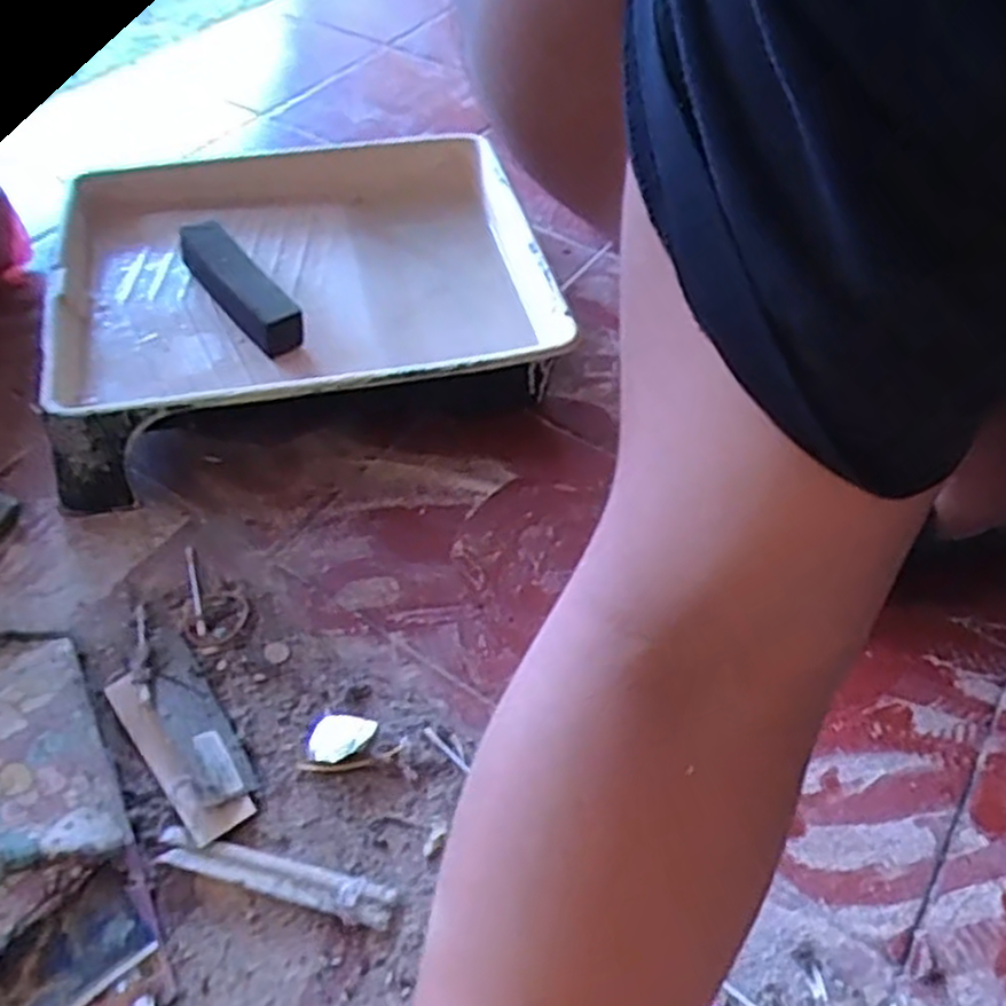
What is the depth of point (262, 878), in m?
0.418
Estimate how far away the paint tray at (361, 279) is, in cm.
64.7
